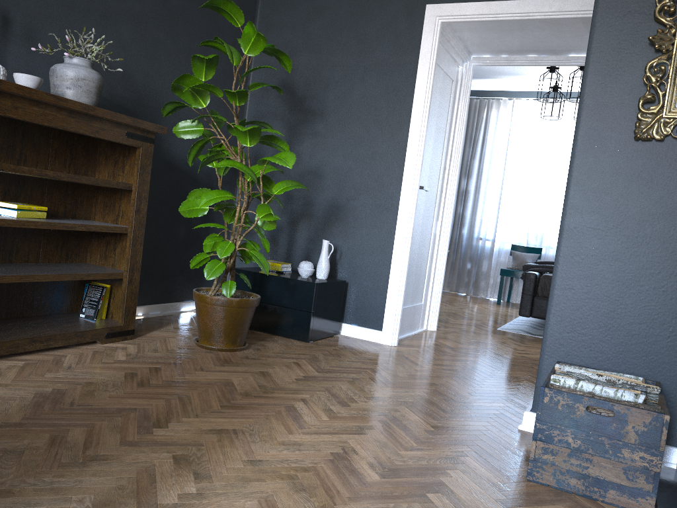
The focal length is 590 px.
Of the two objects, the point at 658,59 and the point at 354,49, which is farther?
the point at 354,49

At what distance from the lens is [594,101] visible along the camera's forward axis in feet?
7.92

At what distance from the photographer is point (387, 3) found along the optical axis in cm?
402

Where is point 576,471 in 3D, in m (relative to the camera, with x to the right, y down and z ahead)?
(0.77, 0.68, 1.90)

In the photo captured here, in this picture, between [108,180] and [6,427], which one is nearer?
[6,427]

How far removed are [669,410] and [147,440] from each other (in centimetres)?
196

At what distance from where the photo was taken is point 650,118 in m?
2.30

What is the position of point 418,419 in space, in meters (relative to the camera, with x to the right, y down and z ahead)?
(0.34, 0.66, 2.47)

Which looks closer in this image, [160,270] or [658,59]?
[658,59]

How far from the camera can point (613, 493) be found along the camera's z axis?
1856 millimetres

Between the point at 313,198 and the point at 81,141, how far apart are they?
1.64 meters

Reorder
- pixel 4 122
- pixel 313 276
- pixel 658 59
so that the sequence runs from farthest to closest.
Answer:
pixel 313 276
pixel 4 122
pixel 658 59

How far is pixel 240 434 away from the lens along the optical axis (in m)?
2.06

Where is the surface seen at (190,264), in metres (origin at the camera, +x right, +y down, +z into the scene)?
(-0.83, 0.01, 3.29)

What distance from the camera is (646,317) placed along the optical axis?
7.66ft

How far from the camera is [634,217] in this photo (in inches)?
92.6

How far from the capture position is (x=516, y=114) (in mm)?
8056

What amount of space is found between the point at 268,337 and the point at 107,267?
42.0 inches

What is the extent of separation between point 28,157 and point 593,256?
2.69 meters

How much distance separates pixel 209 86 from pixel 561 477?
2480mm

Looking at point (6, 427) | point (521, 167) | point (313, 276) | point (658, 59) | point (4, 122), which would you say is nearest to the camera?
point (6, 427)

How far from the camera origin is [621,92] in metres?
2.37

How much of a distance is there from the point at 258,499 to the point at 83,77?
2156 millimetres
